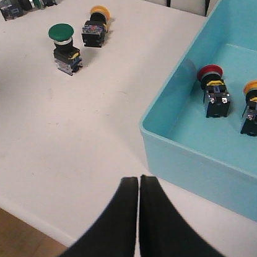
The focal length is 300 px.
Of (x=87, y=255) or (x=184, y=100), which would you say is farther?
(x=184, y=100)

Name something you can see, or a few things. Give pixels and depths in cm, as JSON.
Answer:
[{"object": "red button", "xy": [213, 90], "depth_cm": 43.4}, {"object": "yellow button", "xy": [255, 106], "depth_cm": 41.6}]

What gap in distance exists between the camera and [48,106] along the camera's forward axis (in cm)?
48.8

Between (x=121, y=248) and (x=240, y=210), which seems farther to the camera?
(x=240, y=210)

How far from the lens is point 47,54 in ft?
1.84

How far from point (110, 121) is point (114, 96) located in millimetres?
51

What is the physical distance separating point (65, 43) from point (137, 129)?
0.580ft

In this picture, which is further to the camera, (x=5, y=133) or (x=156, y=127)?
(x=5, y=133)

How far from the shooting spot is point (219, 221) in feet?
1.22

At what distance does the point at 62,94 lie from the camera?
0.50 metres

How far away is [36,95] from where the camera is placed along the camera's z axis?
50.2cm

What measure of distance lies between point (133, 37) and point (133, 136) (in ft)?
0.75

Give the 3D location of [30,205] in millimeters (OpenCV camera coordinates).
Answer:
(-124, 97, 393)

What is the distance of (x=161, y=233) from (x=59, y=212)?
1.097ft

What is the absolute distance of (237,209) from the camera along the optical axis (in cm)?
36.1

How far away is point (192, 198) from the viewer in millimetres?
388

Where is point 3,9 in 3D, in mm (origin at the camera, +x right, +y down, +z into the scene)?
(-245, -233, 608)

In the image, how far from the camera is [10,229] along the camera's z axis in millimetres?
1103
